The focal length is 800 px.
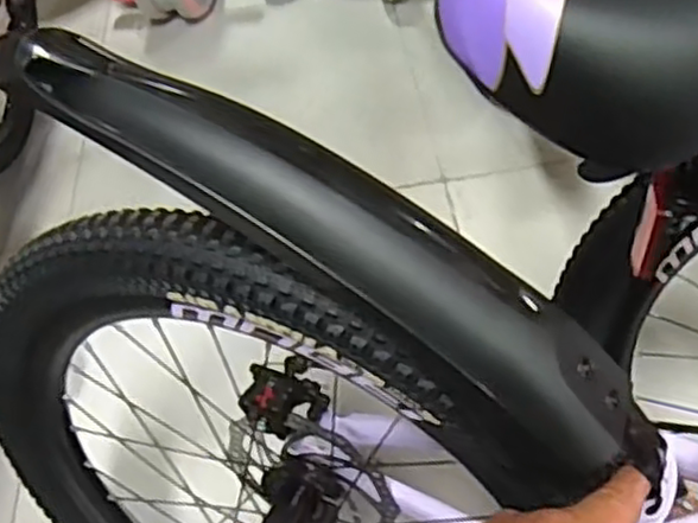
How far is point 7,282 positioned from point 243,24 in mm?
1057

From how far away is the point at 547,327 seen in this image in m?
0.396

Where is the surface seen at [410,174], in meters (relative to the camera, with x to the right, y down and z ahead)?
(0.096, -0.137, 1.233)

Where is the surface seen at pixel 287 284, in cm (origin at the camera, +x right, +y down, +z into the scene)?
(-3.3, 1.1, 43.4)

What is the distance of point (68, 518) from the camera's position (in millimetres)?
775

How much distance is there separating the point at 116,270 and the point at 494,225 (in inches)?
29.73

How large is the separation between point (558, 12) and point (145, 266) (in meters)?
0.311

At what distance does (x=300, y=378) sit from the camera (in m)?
0.612

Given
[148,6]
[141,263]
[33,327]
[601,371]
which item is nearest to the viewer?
[601,371]

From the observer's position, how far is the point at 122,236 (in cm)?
48.0

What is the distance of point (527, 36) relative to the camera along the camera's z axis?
231 millimetres

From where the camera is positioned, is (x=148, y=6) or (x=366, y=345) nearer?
(x=366, y=345)

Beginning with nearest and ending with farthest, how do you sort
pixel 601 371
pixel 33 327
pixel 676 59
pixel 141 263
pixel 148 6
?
pixel 676 59, pixel 601 371, pixel 141 263, pixel 33 327, pixel 148 6

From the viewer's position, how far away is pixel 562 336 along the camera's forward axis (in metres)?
0.396

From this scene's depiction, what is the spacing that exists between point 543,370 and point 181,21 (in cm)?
130.5

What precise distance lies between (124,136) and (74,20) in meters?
1.302

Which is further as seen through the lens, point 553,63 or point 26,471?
point 26,471

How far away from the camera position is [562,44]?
0.226m

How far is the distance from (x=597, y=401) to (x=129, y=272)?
27.2 centimetres

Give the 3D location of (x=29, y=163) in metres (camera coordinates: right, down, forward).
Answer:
(-0.534, -0.167, 1.330)

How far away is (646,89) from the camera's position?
226mm

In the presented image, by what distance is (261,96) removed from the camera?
55.35 inches

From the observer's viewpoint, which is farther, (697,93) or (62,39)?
(62,39)
